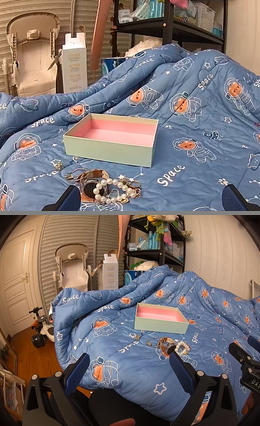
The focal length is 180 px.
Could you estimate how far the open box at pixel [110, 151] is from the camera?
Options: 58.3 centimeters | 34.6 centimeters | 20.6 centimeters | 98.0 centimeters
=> 34.6 centimeters
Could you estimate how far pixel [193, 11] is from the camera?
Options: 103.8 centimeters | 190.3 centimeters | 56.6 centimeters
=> 103.8 centimeters
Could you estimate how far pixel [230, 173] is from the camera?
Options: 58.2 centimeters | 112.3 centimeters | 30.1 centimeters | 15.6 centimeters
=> 30.1 centimeters
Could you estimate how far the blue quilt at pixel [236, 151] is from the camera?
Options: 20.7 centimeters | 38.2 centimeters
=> 38.2 centimeters
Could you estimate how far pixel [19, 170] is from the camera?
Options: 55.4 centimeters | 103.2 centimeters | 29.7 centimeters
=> 29.7 centimeters
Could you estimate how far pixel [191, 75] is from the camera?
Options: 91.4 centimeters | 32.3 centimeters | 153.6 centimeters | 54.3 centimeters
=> 54.3 centimeters
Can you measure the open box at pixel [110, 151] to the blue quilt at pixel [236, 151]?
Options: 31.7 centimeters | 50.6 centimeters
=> 31.7 centimeters
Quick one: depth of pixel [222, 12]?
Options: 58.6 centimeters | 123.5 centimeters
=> 123.5 centimeters
